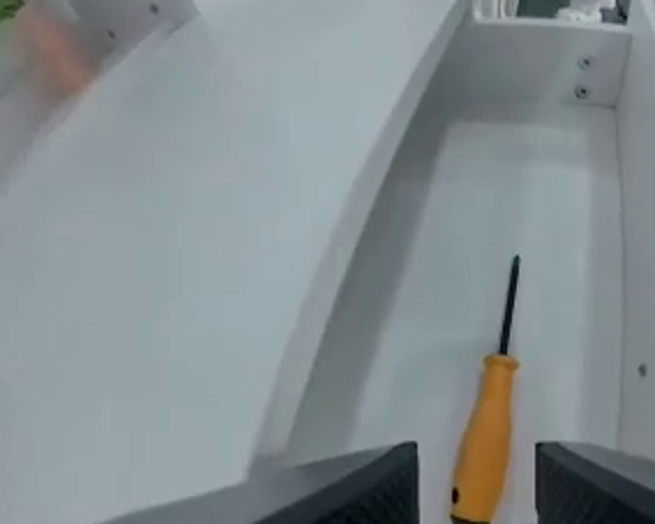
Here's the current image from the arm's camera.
From the camera, how far is the point at <319, 248>?
roughly 4.6 inches
If you stretched a string from the single screwdriver at <492, 395> straight to the point at <176, 278>, how long would it be?
roughly 6.2 inches
Does the single screwdriver at <492, 395> fall at a range of less than 3.1 inches from the camera? (yes/no)
no
How far does the point at <589, 287> sit from the point at <586, 162>?
roughly 4.6 inches
